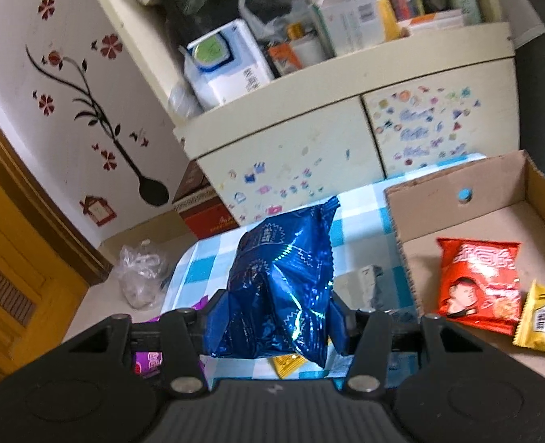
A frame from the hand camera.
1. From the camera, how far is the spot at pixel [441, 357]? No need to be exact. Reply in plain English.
Seen from the camera, the spot at pixel [441, 357] lies at a depth of 6 cm.
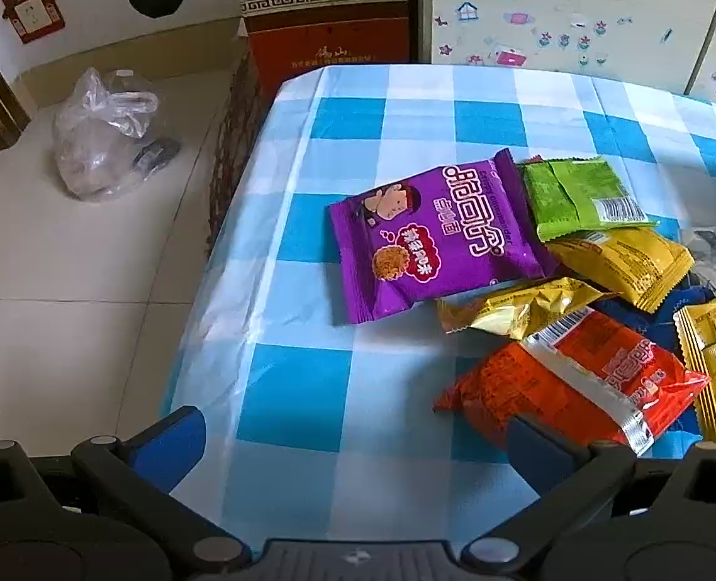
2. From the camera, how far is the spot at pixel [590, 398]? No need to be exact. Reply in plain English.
Seen from the camera, the spot at pixel [590, 398] lies at a depth of 16 cm.
